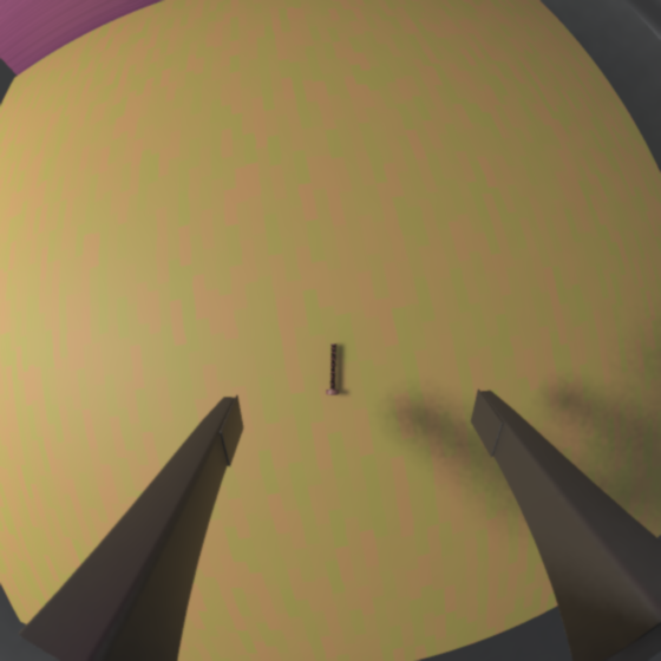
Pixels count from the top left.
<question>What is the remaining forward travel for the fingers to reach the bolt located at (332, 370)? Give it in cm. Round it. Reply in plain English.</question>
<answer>Moving straight along its axis, the tool tip reaches the level of the bolt located at (332, 370) after 6 cm.</answer>
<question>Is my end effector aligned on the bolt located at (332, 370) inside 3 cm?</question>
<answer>yes</answer>
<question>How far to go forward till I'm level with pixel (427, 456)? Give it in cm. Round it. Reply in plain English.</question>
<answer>The forward offset of pixel (427, 456) from the gripper's fingertips along the tool axis is 5 cm.</answer>
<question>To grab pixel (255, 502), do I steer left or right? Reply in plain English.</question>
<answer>In this image, pixel (255, 502) sits on the gripper's left.</answer>
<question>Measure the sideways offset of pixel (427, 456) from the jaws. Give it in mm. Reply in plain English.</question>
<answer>Relative to the jaws, the side-to-side position of pixel (427, 456) is 48 mm right.</answer>
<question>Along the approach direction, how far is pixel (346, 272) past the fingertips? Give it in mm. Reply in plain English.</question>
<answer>Along the gripper's pointing direction, pixel (346, 272) lies ahead of the fingertips by 97 mm.</answer>
